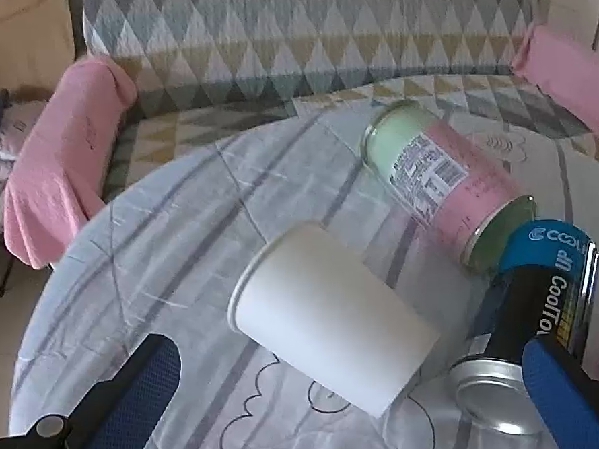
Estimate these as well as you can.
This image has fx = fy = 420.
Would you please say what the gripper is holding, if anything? Nothing
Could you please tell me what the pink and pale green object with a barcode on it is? A drink can
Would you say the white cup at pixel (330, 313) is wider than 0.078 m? nope
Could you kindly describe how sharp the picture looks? Slightly soft and grainy
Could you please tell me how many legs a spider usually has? Eight
